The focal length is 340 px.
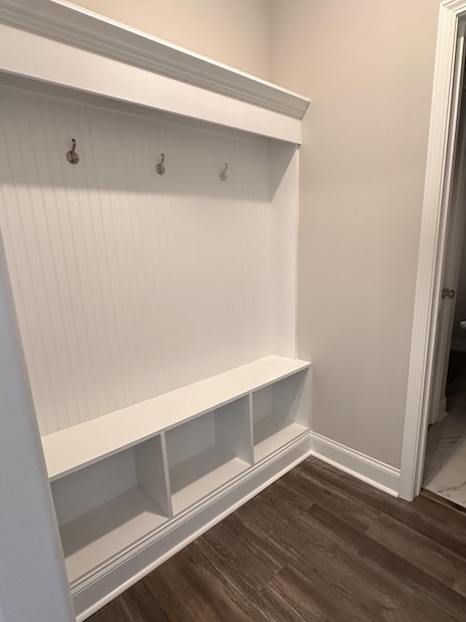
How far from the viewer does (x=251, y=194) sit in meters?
2.03

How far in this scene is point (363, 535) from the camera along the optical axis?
1.53 m

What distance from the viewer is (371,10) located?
62.5 inches

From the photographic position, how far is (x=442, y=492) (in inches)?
70.2

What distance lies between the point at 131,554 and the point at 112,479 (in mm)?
348

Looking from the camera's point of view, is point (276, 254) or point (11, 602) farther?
point (276, 254)

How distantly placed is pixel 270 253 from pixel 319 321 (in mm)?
540

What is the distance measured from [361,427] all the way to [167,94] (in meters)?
1.90

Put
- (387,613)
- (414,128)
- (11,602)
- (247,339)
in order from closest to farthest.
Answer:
(11,602), (387,613), (414,128), (247,339)

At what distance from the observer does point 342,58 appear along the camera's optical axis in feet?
5.61

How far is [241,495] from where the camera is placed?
1.75 meters

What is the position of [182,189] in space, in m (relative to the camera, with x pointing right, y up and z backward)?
(-0.25, 0.60, -1.71)

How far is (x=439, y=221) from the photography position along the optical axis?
4.98 ft

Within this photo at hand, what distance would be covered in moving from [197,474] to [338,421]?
35.2 inches

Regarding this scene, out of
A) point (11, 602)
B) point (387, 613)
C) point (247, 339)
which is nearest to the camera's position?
point (11, 602)

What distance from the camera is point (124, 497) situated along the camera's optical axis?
1597mm

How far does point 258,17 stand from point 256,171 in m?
0.80

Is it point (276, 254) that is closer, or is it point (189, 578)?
point (189, 578)

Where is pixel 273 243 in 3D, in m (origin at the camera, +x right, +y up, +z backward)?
(0.26, 0.42, -2.18)

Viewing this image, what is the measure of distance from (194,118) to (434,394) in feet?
7.75

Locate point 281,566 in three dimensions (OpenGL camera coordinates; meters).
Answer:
(0.21, -1.10, -1.39)

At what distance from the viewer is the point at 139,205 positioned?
155 centimetres

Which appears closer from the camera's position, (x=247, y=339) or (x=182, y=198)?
(x=182, y=198)
